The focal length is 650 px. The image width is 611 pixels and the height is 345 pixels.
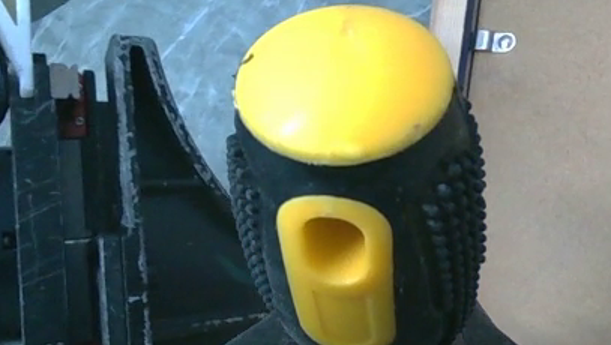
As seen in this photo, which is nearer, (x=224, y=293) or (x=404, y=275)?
(x=404, y=275)

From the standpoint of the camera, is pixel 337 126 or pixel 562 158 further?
pixel 562 158

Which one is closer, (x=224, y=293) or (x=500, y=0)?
(x=224, y=293)

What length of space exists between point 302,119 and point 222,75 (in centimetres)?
28.0

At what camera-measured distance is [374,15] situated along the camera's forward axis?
0.068m

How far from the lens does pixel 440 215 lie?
2.71 inches

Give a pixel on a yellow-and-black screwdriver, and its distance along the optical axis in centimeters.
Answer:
[352,147], 6.2 centimeters

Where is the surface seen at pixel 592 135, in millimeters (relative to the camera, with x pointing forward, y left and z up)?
(214, -99, 13)

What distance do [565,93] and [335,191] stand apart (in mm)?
185

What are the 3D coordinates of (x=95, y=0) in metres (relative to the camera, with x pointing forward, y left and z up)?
(0.412, 0.121, 0.100)

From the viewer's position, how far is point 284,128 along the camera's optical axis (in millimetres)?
64

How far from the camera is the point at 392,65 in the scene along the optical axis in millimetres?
64

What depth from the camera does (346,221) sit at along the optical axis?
7.1 centimetres

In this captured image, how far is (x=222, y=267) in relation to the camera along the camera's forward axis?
0.192 m

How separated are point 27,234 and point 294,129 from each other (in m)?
0.125

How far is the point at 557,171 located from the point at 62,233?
15.6 cm

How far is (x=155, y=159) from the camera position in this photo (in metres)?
0.184

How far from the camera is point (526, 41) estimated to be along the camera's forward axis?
0.778 ft
